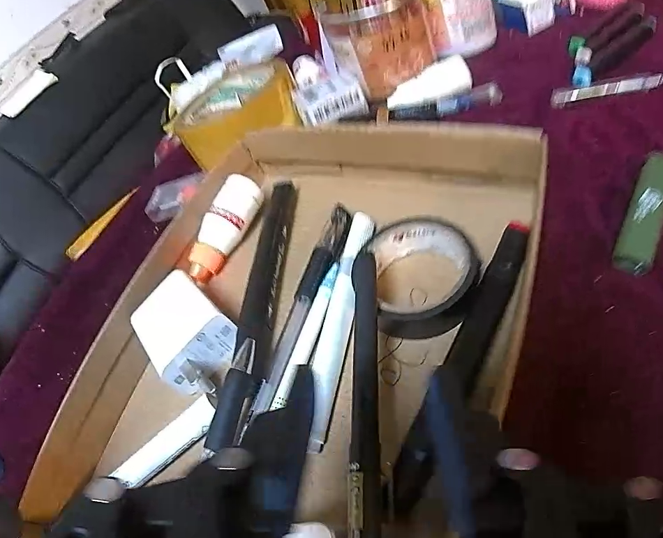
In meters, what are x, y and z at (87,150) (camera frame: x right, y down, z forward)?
(-0.661, -0.311, 0.988)

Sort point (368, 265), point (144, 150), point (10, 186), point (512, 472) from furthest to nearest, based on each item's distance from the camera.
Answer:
1. point (144, 150)
2. point (10, 186)
3. point (368, 265)
4. point (512, 472)

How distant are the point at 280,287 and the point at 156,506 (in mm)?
165

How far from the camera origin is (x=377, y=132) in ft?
0.763

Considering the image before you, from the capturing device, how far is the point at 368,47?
277 millimetres

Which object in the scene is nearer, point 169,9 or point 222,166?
point 222,166

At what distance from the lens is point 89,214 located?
99.7 centimetres

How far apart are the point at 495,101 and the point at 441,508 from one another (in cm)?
26.0

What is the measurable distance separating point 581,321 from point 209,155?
0.924ft

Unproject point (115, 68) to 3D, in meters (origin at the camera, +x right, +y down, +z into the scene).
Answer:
(-0.631, -0.567, 1.021)

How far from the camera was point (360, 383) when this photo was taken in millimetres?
152

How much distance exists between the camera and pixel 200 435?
0.185m

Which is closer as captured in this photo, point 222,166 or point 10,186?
point 222,166

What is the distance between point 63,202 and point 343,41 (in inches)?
38.46

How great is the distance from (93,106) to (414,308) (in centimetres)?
116.7

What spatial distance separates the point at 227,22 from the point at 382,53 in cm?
123.8

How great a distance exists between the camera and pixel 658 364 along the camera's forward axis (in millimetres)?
135

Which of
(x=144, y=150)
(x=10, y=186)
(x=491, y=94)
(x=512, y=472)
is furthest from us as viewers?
(x=144, y=150)

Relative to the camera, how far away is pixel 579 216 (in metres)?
0.192

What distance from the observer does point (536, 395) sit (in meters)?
0.152

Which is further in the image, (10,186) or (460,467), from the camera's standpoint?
(10,186)

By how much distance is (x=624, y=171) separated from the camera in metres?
0.197

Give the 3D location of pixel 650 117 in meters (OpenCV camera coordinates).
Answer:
(0.208, -0.101, 0.212)
